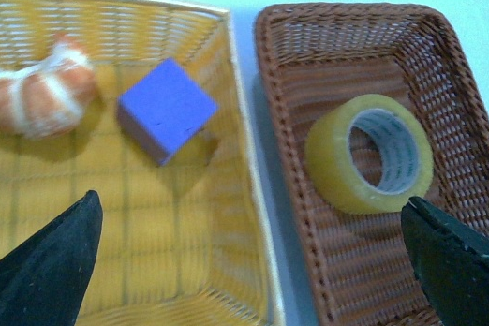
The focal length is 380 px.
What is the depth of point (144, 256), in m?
0.311
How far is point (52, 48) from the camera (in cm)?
30.7
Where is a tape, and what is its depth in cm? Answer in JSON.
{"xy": [336, 181], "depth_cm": 32.7}
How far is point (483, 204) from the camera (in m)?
0.380
